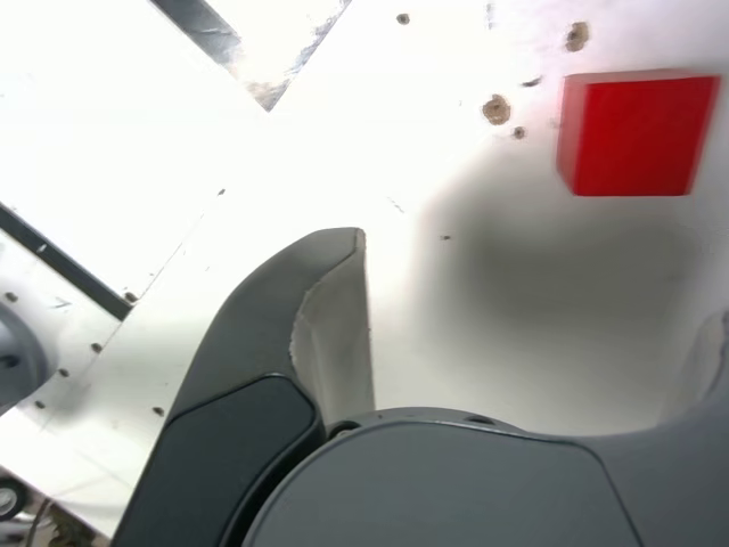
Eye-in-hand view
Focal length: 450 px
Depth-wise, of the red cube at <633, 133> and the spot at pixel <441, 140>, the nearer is the red cube at <633, 133>.
